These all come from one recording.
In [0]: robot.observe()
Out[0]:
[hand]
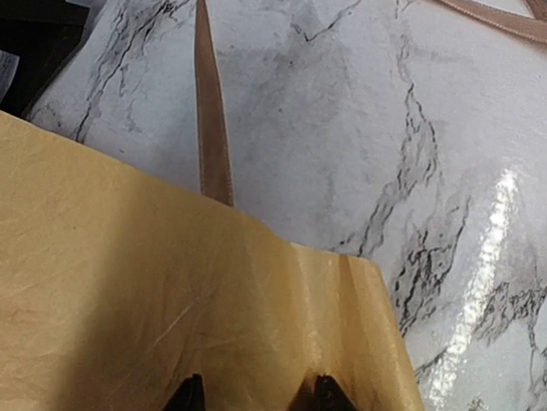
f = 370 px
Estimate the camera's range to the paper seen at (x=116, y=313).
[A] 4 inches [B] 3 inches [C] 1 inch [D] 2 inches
[A]
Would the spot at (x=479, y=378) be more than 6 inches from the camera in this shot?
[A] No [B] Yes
[A]
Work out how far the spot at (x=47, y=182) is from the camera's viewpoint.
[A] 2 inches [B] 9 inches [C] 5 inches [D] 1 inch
[C]
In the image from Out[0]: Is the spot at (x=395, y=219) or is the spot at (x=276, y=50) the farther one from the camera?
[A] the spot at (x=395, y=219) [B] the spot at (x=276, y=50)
[B]
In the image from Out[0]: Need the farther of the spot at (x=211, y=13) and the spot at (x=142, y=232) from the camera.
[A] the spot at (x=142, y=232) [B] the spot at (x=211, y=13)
[B]
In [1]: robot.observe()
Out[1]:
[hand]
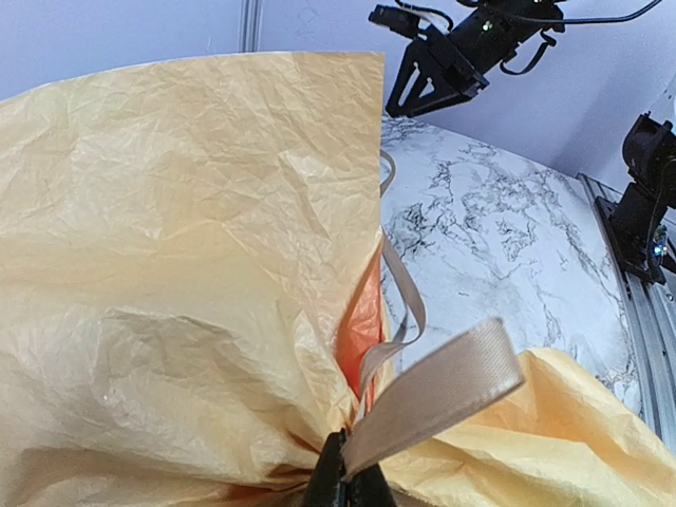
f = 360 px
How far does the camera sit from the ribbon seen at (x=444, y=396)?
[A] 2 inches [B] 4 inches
[A]
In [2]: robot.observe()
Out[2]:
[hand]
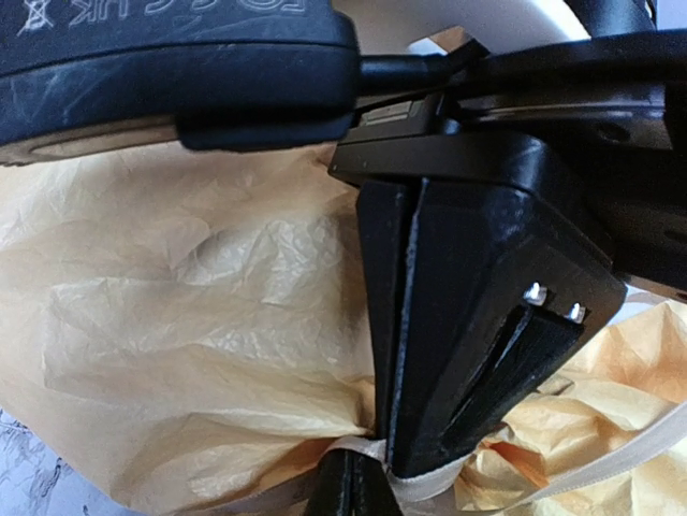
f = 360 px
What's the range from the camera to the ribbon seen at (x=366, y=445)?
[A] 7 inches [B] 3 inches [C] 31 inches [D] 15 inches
[B]
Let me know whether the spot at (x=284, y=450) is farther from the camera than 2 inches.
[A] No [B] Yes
[B]
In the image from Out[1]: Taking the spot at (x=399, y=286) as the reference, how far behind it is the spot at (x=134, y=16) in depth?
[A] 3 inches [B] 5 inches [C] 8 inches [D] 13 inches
[C]
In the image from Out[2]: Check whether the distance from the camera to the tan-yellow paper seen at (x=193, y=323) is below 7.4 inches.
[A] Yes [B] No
[A]
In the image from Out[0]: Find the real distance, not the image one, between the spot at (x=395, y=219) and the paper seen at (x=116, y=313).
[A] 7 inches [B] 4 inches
[B]
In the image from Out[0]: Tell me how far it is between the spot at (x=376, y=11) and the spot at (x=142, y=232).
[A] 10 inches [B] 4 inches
[B]
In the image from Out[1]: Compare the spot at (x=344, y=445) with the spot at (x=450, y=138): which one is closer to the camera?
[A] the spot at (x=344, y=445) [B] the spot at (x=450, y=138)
[A]
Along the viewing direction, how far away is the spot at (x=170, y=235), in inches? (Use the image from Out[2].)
4 inches
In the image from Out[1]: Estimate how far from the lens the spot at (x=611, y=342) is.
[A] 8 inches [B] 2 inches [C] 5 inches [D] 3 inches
[A]
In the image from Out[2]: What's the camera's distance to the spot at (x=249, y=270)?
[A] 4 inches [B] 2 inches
[A]
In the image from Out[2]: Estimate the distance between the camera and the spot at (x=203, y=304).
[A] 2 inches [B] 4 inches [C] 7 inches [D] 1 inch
[B]
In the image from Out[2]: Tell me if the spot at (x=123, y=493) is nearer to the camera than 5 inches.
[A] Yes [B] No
[A]
